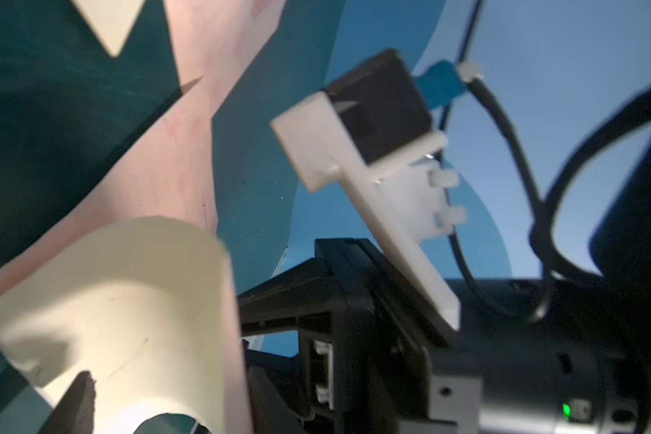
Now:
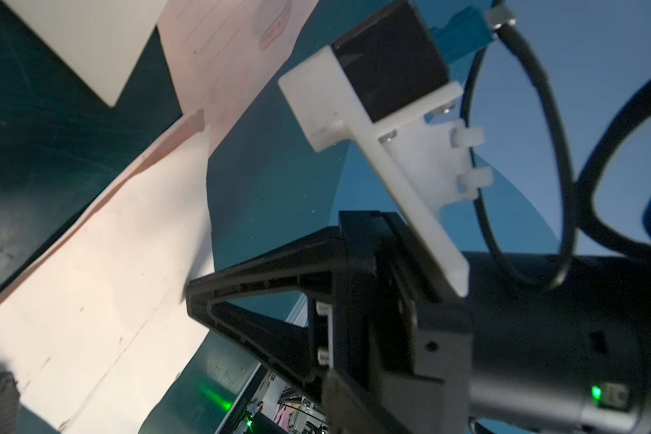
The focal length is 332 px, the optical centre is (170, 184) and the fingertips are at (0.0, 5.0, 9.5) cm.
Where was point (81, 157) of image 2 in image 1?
[79, 116]
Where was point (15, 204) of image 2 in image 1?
[7, 166]
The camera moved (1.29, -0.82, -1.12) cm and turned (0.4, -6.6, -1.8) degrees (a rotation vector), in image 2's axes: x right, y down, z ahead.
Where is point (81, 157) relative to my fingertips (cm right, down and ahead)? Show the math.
Same point in image 1: (79, 116)
Lens distortion: small
Corrected for the turn = (79, 116) rotated by (-0.4, 6.6, 1.8) degrees = (121, 118)
Shift in x = 121 − 81 = 40 px
Pixels from centre = 121 − 170 = -49 px
Depth = (focal length × move right − pixels from centre × move ahead) / shift = (332 × 1.29 − (-49) × (-1.12)) / 40 = (428.28 − 54.88) / 40 = 373.4 / 40 = 9.3 cm
Right of the camera = (x − centre x) × depth / focal length = (81 − 170) × 9.3 / 332 = -2.5 cm
Down from the camera = (y − centre y) × depth / focal length = (157 − 184) × 9.3 / 332 = -0.8 cm
From the fingertips = (right, down, depth) − fingertips = (-2.5, -0.8, 9.3) − (0.0, 5.0, 9.5) = (-2.5, -5.8, -0.2) cm
Is that point where the fingertips would close? no
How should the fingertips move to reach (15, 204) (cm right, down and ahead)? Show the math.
Same point in image 1: (7, 166)
Lens distortion: small
Corrected for the turn = (7, 166) rotated by (-0.4, 6.6, 1.8) degrees = (53, 165)
Shift in y = 165 − 204 = -39 px
Pixels from centre = 165 − 184 = -19 px
Depth = (focal length × move down − pixels from centre × move ahead) / shift = (332 × (-0.82) − (-19) × (-1.12)) / (-39) = (-272.24 − 21.28) / (-39) = -293.52 / (-39) = 7.5 cm
Right of the camera = (x − centre x) × depth / focal length = (15 − 170) × 7.5 / 332 = -3.5 cm
Down from the camera = (y − centre y) × depth / focal length = (204 − 184) × 7.5 / 332 = 0.5 cm
From the fingertips = (right, down, depth) − fingertips = (-3.5, 0.5, 7.5) − (0.0, 5.0, 9.5) = (-3.5, -4.5, -2.0) cm
Is that point where the fingertips would close? no
